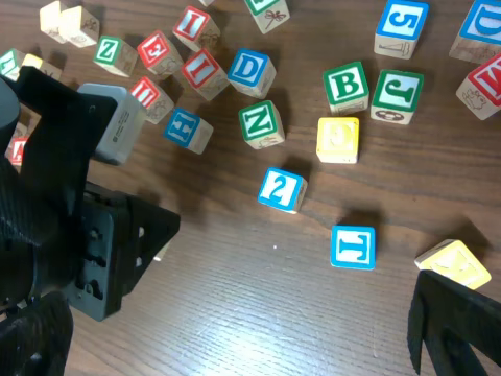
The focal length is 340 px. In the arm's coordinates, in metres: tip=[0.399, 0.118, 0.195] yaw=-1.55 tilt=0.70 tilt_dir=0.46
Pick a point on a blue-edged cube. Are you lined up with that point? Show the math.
Blue-edged cube: pixel (353, 238)
Going straight down, the gripper lands at: (313, 273)
Error right in the image ~ 0.034 m
Error up in the image ~ 0.027 m
Image right, in the arm's axes = (cos(yaw), sin(yaw)) = (cos(-1.55), sin(-1.55)) = (0.021, -1.000)
Image up, in the arm's axes = (-sin(yaw), cos(yaw)) = (1.000, 0.021)
Move = error right * image right + error up * image up = 0.034 * (0.021, -1.000) + 0.027 * (1.000, 0.021) = (0.028, -0.033) m
New position = tip + move = (0.399, 0.118) + (0.028, -0.033) = (0.427, 0.085) m
Distance to move = sqrt(0.028**2 + (-0.033)**2) = 0.043 m
Lined up (within 0.02 m)? 0.043 >= 0.02, so no
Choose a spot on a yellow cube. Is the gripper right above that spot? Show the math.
Yellow cube: pixel (450, 260)
Going straight down, the gripper lands at: (313, 273)
Error right in the image ~ 0.093 m
Error up in the image ~ 0.012 m
Image right, in the arm's axes = (cos(yaw), sin(yaw)) = (cos(-1.55), sin(-1.55)) = (0.021, -1.000)
Image up, in the arm's axes = (-sin(yaw), cos(yaw)) = (1.000, 0.021)
Move = error right * image right + error up * image up = 0.093 * (0.021, -1.000) + 0.012 * (1.000, 0.021) = (0.014, -0.093) m
New position = tip + move = (0.399, 0.118) + (0.014, -0.093) = (0.413, 0.025) m
Distance to move = sqrt(0.014**2 + (-0.093)**2) = 0.094 m
Lined up (within 0.02 m)? 0.094 >= 0.02, so no
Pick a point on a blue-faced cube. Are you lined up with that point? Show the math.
Blue-faced cube: pixel (188, 131)
Going straight down, the gripper lands at: (313, 273)
Error right in the image ~ -0.101 m
Error up in the image ~ 0.124 m
Image right, in the arm's axes = (cos(yaw), sin(yaw)) = (cos(-1.55), sin(-1.55)) = (0.021, -1.000)
Image up, in the arm's axes = (-sin(yaw), cos(yaw)) = (1.000, 0.021)
Move = error right * image right + error up * image up = -0.101 * (0.021, -1.000) + 0.124 * (1.000, 0.021) = (0.122, 0.104) m
New position = tip + move = (0.399, 0.118) + (0.122, 0.104) = (0.521, 0.222) m
Distance to move = sqrt(0.122**2 + 0.104**2) = 0.160 m
Lined up (within 0.02 m)? 0.160 >= 0.02, so no
